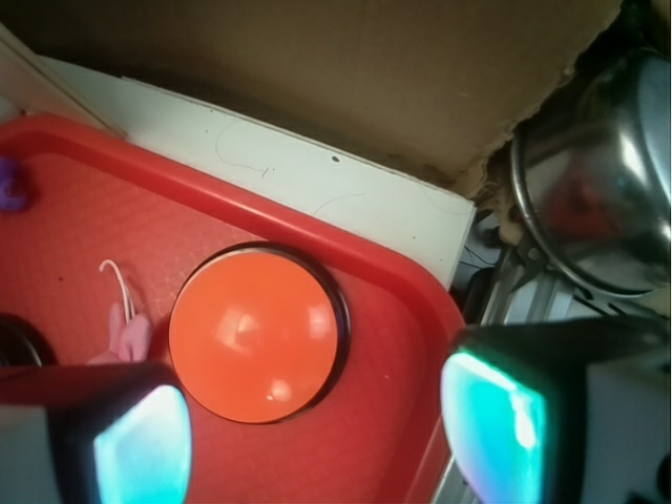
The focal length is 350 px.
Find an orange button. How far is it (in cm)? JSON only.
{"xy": [255, 338], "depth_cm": 14.7}
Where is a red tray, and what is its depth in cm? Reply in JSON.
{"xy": [112, 200], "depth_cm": 18.9}
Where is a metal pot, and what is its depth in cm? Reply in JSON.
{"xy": [591, 156], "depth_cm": 14.2}
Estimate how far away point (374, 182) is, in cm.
19.8
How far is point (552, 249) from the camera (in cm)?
15.5
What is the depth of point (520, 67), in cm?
12.1
